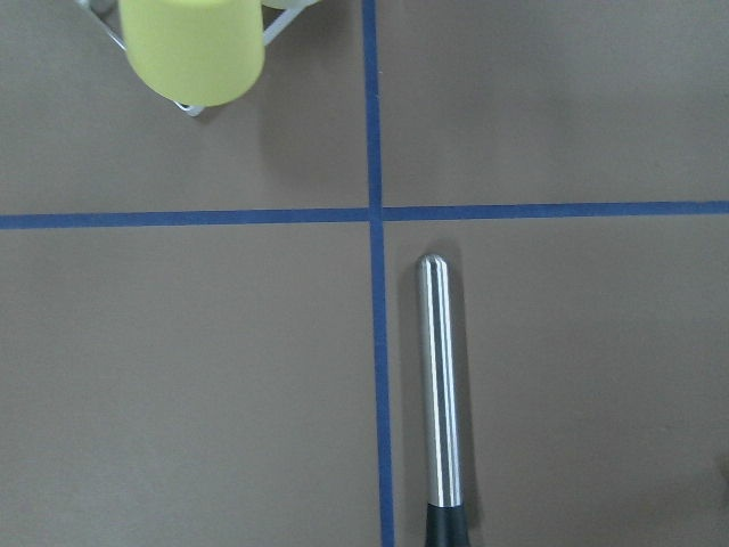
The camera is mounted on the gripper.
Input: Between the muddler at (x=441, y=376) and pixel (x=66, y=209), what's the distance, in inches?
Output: ~12.2 inches
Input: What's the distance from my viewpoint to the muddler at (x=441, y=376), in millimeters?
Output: ~388 millimeters
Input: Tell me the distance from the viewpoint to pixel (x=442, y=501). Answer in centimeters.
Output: ~38.0 centimeters
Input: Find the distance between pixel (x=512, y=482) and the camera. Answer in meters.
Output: ~0.385 meters
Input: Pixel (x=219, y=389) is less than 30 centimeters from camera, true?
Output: No
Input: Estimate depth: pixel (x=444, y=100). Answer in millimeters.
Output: ~391 millimeters
